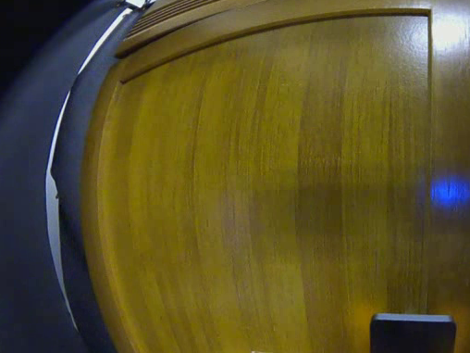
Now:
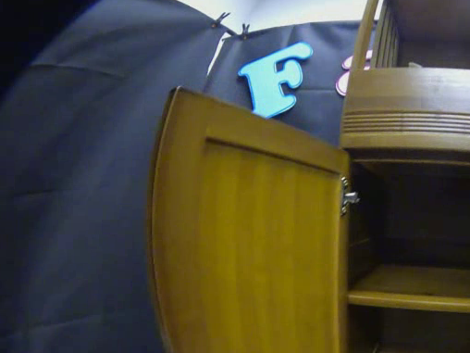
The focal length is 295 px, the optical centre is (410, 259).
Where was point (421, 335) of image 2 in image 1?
hidden
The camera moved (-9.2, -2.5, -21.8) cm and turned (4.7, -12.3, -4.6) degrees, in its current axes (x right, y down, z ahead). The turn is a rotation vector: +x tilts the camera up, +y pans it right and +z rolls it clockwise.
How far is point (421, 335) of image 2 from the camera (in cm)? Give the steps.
Same point in image 1: hidden, so can't triangulate
Estimated depth ≈ 79.0 cm
